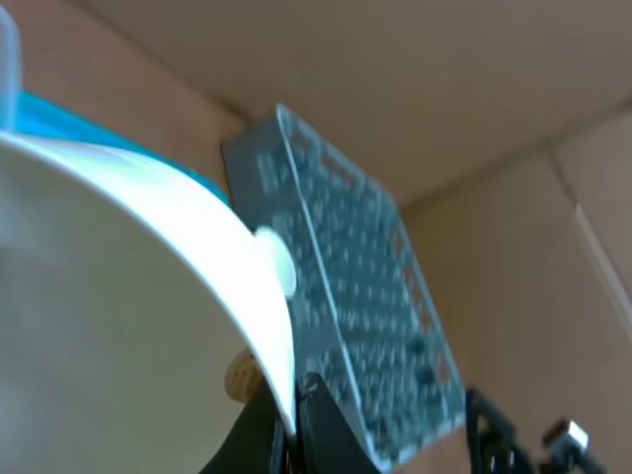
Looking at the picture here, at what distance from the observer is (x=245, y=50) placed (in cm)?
61.2

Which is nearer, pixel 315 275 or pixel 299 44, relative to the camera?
pixel 315 275

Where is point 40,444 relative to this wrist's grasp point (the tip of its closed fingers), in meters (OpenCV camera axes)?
(-0.077, 0.028, 0.028)

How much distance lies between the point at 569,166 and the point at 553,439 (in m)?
0.771

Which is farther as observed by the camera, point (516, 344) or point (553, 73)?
point (516, 344)

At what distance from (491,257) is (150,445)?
1.114 m

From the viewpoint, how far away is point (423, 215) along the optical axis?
4.010 feet

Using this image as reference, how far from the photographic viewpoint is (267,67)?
652 mm

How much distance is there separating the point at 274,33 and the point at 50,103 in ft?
1.071

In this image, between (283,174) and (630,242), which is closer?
(283,174)

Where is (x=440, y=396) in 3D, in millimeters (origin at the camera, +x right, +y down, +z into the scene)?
(242, 313, 847)

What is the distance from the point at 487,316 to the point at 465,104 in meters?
0.540

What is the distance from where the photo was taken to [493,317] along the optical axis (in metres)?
1.100

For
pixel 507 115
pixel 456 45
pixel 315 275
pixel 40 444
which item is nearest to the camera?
pixel 40 444

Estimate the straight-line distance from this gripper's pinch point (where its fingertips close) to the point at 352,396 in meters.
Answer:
0.393

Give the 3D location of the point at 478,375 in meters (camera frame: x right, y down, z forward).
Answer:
(0.405, 0.348, 1.089)

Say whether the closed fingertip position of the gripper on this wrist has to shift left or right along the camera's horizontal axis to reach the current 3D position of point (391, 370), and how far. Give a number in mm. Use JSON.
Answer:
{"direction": "right", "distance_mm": 129}

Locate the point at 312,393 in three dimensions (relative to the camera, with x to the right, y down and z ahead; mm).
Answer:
(-1, 29, 80)

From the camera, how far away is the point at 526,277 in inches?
42.51

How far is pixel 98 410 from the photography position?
0.131 metres

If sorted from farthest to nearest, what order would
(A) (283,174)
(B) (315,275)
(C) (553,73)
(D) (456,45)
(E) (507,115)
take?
(E) (507,115) → (C) (553,73) → (D) (456,45) → (A) (283,174) → (B) (315,275)

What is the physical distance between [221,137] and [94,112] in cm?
23.1

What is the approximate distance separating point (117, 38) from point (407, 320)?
0.676 metres

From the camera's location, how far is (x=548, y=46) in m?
0.772

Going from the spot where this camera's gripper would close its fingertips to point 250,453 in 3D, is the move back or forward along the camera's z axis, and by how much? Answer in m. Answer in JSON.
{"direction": "back", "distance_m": 0.036}

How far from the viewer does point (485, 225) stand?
3.747 ft

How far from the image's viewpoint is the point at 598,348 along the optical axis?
98.8cm
